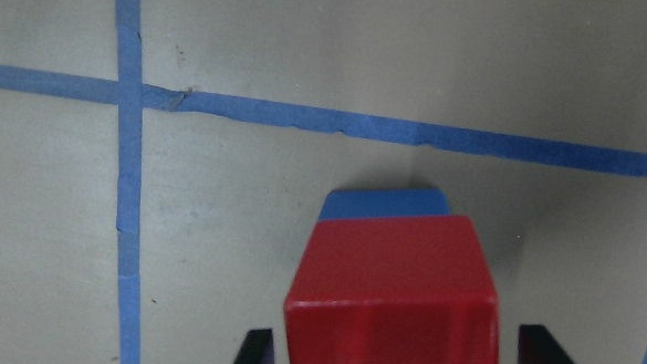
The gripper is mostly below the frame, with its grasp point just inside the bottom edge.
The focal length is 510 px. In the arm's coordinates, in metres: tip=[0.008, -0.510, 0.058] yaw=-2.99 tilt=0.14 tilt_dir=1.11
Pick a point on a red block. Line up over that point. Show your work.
Red block: pixel (392, 318)
Where the gripper would land: (393, 347)
Gap right in the picture ≈ 0.001 m
Gap up in the picture ≈ 0.030 m
Picture right, in the arm's axes = (cos(yaw), sin(yaw)) = (cos(-2.99), sin(-2.99)) = (-0.989, -0.151)
Picture up, in the arm's axes = (-sin(yaw), cos(yaw)) = (0.151, -0.989)
Move = gap right × picture right + gap up × picture up = 0.001 × (-0.989, -0.151) + 0.030 × (0.151, -0.989) = (0.004, -0.030) m
New position = tip + move = (0.008, -0.510) + (0.004, -0.030) = (0.012, -0.540) m
Length of the move = √(0.004² + (-0.030)²) = 0.030 m
Lined up before moving (within 0.02 m)? 0.030 ≥ 0.02, so no
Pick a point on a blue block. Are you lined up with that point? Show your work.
Blue block: pixel (406, 201)
Where the gripper would land: (393, 347)
Gap right in the picture ≈ 0.005 m
Gap up in the picture ≈ 0.033 m
Picture right, in the arm's axes = (cos(yaw), sin(yaw)) = (cos(-2.99), sin(-2.99)) = (-0.989, -0.151)
Picture up, in the arm's axes = (-sin(yaw), cos(yaw)) = (0.151, -0.989)
Move = gap right × picture right + gap up × picture up = 0.005 × (-0.989, -0.151) + 0.033 × (0.151, -0.989) = (0.000, -0.033) m
New position = tip + move = (0.008, -0.510) + (0.000, -0.033) = (0.008, -0.543) m
Length of the move = √(0.000² + (-0.033)²) = 0.033 m
Lined up (within 0.02 m)? 0.033 ≥ 0.02, so no
